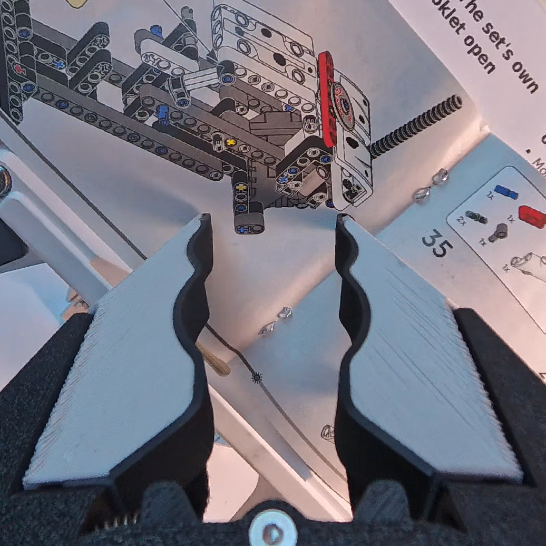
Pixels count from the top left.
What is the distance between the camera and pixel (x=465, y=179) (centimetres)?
13.7 cm
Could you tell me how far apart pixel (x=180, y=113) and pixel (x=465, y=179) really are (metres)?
0.096 m
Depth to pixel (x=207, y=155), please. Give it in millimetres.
142 mm
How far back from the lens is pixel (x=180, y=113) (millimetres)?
140 mm
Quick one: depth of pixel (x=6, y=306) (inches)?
11.0 in
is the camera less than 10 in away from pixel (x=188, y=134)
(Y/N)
Y
